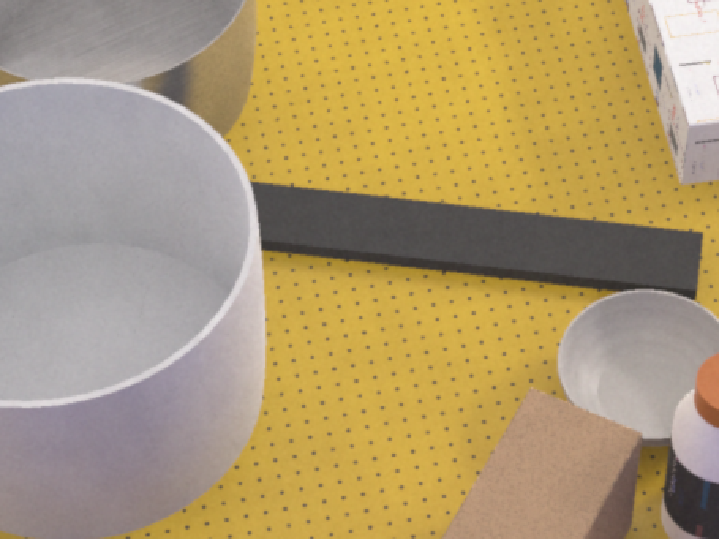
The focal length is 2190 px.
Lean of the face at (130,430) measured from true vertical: 1°
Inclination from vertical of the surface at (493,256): 90°
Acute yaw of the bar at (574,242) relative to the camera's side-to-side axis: 10°
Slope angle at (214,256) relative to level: 85°
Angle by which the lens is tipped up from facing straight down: 38°
